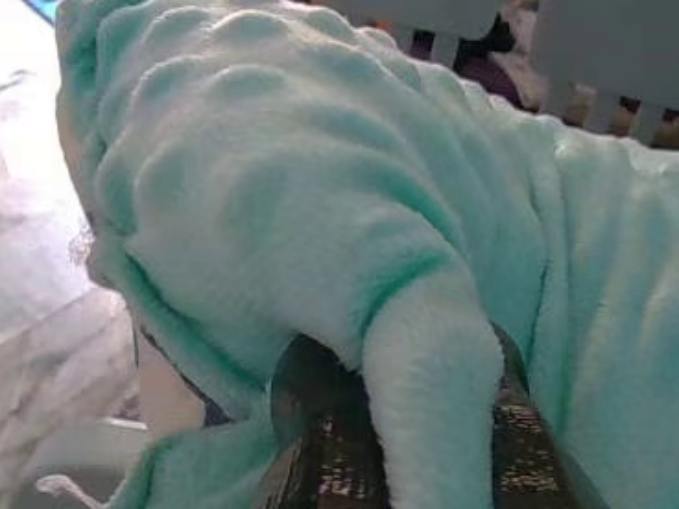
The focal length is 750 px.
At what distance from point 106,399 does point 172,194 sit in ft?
3.742

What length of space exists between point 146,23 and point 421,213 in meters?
0.095

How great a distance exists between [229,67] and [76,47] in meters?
0.067

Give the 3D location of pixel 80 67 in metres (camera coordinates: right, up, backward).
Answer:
(-0.057, 0.040, -0.168)

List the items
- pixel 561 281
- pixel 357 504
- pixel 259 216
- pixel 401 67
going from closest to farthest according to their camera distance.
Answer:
pixel 357 504, pixel 259 216, pixel 561 281, pixel 401 67

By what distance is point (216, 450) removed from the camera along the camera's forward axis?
0.110 metres

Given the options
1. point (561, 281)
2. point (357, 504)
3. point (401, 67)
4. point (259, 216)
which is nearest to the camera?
point (357, 504)

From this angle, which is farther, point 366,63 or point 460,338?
point 366,63

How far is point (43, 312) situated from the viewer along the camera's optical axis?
1.296m

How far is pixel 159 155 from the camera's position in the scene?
0.111 metres

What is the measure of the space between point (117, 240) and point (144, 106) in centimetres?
2.3

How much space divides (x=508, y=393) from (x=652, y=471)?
0.130 feet

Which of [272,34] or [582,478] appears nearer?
[582,478]

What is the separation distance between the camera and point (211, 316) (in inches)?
4.08

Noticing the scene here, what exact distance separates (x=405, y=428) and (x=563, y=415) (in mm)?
49

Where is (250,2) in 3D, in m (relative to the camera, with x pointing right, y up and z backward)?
(-0.019, 0.053, -0.165)

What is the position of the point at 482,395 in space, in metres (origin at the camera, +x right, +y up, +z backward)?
(0.013, -0.013, -0.067)

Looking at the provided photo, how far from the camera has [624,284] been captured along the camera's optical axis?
0.124m

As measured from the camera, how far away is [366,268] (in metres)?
0.079

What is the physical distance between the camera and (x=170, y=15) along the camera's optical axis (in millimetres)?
155

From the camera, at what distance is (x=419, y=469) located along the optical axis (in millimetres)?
61

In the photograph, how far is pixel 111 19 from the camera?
16.4cm

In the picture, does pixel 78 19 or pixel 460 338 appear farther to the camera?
pixel 78 19
